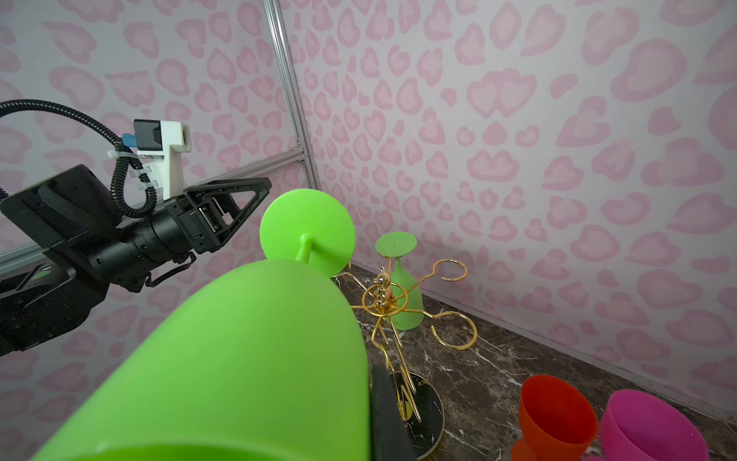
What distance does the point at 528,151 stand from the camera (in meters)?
0.49

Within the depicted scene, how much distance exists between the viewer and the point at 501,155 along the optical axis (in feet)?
1.73

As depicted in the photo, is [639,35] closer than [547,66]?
Yes

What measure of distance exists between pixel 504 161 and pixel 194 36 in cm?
76.6

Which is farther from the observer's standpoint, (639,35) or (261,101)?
(261,101)

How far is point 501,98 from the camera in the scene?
0.49 metres

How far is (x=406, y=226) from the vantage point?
0.77 meters

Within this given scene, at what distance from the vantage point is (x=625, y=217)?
0.44 metres

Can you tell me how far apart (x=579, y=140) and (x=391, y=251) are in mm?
367

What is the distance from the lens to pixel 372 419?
0.218 ft

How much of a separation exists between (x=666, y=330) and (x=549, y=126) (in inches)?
15.99

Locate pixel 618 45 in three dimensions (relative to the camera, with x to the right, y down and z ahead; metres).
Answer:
(0.363, -0.252, 0.371)

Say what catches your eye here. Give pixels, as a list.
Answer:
- red glass (553, 419)
- bowl (246, 360)

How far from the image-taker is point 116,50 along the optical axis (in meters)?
0.53

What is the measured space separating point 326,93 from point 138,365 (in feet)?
2.64

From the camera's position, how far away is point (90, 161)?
53.5cm

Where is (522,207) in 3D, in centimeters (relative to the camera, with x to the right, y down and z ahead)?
(32.7, -4.9, 54.0)

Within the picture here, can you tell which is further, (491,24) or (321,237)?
(491,24)
